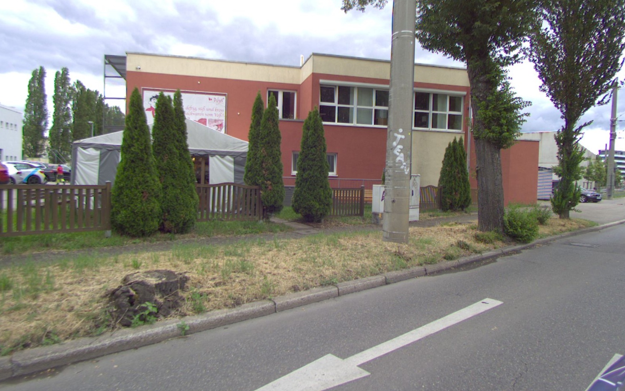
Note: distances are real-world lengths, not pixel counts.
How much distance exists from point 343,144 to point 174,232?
11.7m

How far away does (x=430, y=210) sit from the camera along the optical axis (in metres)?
16.6

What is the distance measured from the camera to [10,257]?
6.28 m

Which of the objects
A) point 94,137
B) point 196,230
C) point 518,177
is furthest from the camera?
point 518,177

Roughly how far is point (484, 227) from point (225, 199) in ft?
24.8

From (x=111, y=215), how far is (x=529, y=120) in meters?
9.95

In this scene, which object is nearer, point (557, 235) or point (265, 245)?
point (265, 245)

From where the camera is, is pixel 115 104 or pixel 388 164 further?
pixel 115 104

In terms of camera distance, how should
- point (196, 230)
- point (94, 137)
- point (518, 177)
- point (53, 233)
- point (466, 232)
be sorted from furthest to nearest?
point (518, 177) > point (94, 137) > point (466, 232) > point (196, 230) > point (53, 233)

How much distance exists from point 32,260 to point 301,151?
7.27 metres

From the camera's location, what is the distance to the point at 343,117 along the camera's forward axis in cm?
1946

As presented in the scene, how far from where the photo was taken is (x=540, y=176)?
25031 millimetres

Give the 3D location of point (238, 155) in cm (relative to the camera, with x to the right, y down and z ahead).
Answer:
(-235, -121, 1229)

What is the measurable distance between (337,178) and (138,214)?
11.0 meters

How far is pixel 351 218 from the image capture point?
1270 cm

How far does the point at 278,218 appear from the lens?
39.7ft

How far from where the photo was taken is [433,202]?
19.6m

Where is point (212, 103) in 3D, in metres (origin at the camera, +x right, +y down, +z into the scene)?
(-5.13, -4.54, 19.74)

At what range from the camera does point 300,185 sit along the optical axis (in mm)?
11654

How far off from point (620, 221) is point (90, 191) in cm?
2053

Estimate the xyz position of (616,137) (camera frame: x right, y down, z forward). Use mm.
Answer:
(29636, -5480, 39799)

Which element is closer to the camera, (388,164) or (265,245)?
(265,245)

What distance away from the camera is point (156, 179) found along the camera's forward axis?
8342 mm
